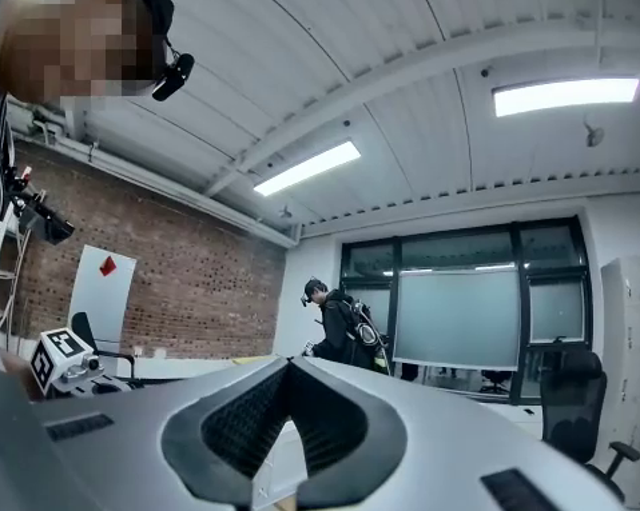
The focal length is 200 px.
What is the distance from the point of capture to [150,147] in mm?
1851

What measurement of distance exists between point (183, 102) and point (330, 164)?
5.003 ft

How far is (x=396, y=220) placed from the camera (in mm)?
2922

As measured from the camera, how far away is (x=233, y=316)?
305.7 centimetres

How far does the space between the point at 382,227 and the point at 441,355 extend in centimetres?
200.8

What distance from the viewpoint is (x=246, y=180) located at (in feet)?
8.566

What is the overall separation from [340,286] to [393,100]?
9.158 ft

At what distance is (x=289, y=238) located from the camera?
374.3 cm

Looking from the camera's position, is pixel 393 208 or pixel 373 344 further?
pixel 393 208

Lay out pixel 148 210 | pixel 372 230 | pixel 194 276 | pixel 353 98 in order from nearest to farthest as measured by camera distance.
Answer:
pixel 353 98
pixel 148 210
pixel 194 276
pixel 372 230

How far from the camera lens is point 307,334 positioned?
3340 millimetres

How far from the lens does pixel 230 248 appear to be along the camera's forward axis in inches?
122.74

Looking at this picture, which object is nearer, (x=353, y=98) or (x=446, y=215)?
(x=353, y=98)

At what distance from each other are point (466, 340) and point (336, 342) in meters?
2.012

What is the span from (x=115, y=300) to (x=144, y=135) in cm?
191.4

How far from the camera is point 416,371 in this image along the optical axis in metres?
2.571

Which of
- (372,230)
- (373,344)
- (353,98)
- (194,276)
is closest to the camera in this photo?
(353,98)

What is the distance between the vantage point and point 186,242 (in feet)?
8.273

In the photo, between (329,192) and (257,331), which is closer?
(329,192)

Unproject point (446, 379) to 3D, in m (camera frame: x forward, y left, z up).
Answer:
(2.311, -1.768, -1.650)

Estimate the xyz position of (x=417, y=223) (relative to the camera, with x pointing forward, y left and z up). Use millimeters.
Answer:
(2790, -1394, 455)

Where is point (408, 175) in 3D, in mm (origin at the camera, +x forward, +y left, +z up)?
(2278, -1061, 946)

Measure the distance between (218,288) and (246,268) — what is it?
2.061ft
